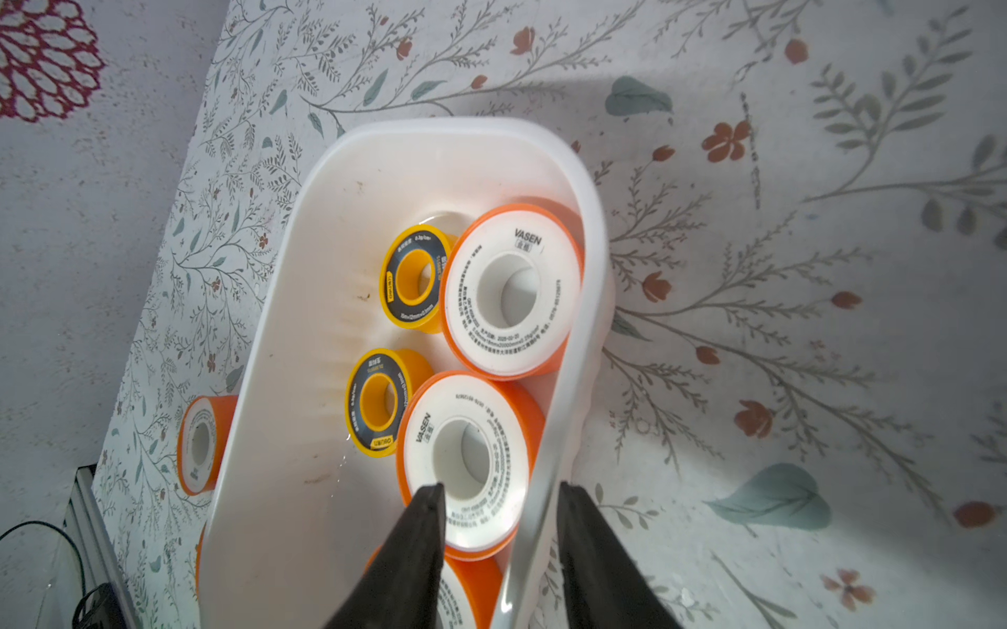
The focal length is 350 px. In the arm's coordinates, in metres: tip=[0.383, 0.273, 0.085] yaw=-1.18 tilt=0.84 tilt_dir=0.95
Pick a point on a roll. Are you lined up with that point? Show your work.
Roll: at (515, 263)
Going straight down, the gripper lands at: (515, 500)
Gap right in the picture ~ -0.019 m
Gap up in the picture ~ 0.082 m
Picture right, in the arm's axes = (cos(yaw), sin(yaw)) = (cos(-1.18), sin(-1.18)) = (0.381, -0.925)
Picture up, in the arm's axes = (-sin(yaw), cos(yaw)) = (0.925, 0.381)
Move = gap right * picture right + gap up * picture up = -0.019 * (0.381, -0.925) + 0.082 * (0.925, 0.381) = (0.069, 0.049) m
New position = tip + move = (0.383, 0.273) + (0.069, 0.049) = (0.452, 0.322) m
Length of the move = sqrt(0.069**2 + 0.049**2) = 0.085 m
Lined up (within 0.02 m)? 0.085 >= 0.02, so no
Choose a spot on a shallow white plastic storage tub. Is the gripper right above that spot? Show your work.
Shallow white plastic storage tub: at (306, 507)
Going straight down, the gripper lands at: (515, 500)
Gap right in the picture ~ -0.166 m
Gap up in the picture ~ -0.036 m
Picture right, in the arm's axes = (cos(yaw), sin(yaw)) = (cos(-1.18), sin(-1.18)) = (0.381, -0.925)
Picture up, in the arm's axes = (-sin(yaw), cos(yaw)) = (0.925, 0.381)
Move = gap right * picture right + gap up * picture up = -0.166 * (0.381, -0.925) + (-0.036) * (0.925, 0.381) = (-0.097, 0.140) m
New position = tip + move = (0.383, 0.273) + (-0.097, 0.140) = (0.286, 0.413) m
Length of the move = sqrt((-0.097)**2 + 0.140**2) = 0.170 m
Lined up (within 0.02 m)? 0.170 >= 0.02, so no
